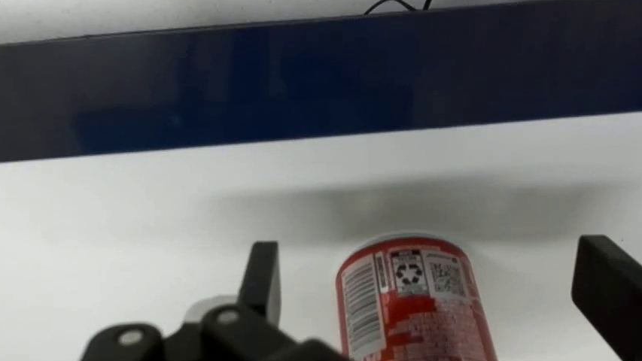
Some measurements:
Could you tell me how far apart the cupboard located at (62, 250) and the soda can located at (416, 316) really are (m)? 0.14 m
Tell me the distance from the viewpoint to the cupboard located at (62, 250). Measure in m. 0.21 m
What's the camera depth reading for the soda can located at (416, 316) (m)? 0.19 m
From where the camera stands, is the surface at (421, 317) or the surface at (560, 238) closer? the surface at (421, 317)
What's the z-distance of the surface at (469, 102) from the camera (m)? 0.19 m
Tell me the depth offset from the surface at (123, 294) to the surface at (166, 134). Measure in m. -0.05 m
